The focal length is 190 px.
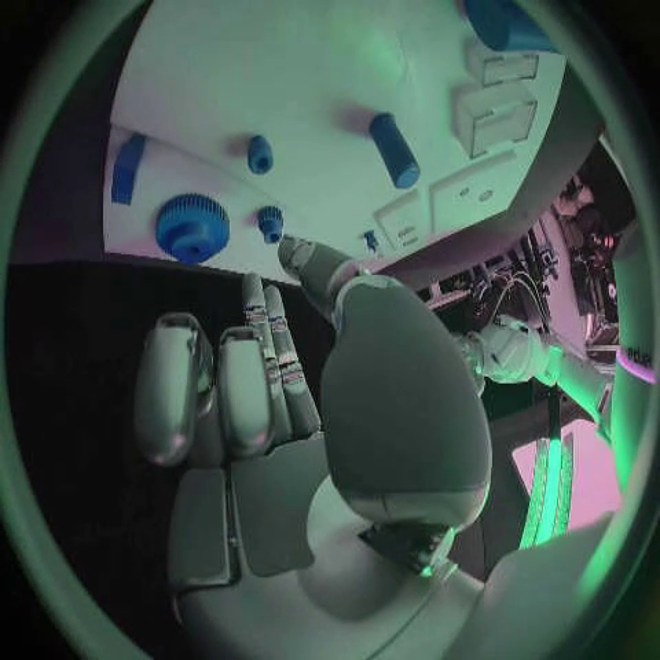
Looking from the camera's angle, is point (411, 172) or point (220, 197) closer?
point (411, 172)

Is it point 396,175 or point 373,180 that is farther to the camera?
point 373,180

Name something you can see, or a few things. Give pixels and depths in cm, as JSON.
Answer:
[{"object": "blue gear", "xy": [191, 227], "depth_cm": 10.4}]

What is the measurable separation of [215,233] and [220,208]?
0.016 m

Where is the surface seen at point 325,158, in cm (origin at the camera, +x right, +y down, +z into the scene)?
(0.0, -9.1, 10.3)

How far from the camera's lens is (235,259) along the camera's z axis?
0.188m

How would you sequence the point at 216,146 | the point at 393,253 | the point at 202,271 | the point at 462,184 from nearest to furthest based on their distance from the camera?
the point at 216,146 < the point at 462,184 < the point at 202,271 < the point at 393,253

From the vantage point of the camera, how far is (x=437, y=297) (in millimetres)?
1447

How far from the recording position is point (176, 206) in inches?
3.54

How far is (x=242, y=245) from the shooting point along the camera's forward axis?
17.1 cm

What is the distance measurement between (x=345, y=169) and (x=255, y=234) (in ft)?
0.318

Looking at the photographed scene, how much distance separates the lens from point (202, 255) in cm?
12.9

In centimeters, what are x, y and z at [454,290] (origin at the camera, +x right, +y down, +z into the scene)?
(118.5, -29.0, 143.6)

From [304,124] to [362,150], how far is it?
45 millimetres

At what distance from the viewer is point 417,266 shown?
39.5cm

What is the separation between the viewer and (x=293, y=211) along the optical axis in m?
0.147

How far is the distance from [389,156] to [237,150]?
0.085 meters

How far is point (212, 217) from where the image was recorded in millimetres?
109
